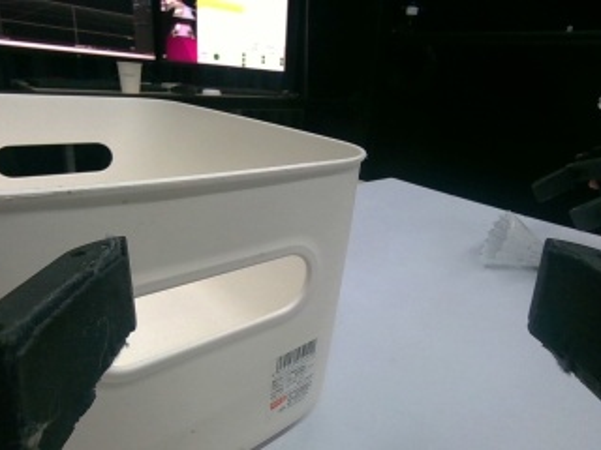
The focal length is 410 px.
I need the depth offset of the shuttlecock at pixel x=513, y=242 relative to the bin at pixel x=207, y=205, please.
14.7 inches more distance.
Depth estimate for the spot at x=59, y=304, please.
That's 2.4 inches.
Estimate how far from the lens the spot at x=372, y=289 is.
Approximately 14.8 inches.
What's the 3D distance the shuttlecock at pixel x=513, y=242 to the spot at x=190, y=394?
Around 18.3 inches, point to point.
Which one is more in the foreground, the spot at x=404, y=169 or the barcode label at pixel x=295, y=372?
The barcode label at pixel x=295, y=372 is in front.
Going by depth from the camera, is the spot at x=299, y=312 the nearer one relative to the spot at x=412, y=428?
Yes.
